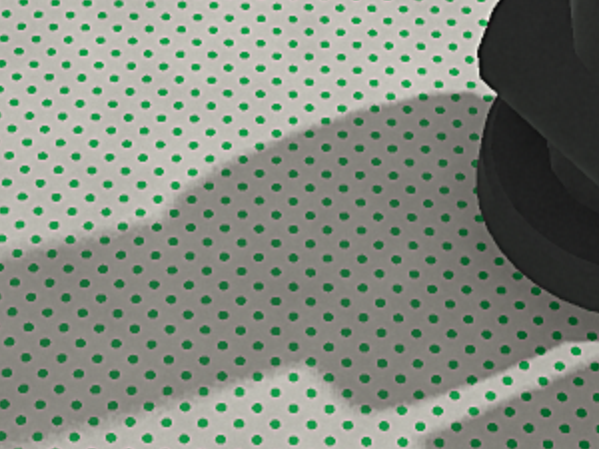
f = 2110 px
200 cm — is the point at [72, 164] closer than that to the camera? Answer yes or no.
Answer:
Yes.
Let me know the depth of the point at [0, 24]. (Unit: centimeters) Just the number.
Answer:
104.2
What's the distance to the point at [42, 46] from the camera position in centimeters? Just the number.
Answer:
103.5
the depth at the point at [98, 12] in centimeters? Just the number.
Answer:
104.8
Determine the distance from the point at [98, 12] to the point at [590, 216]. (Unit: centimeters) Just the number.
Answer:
27.2
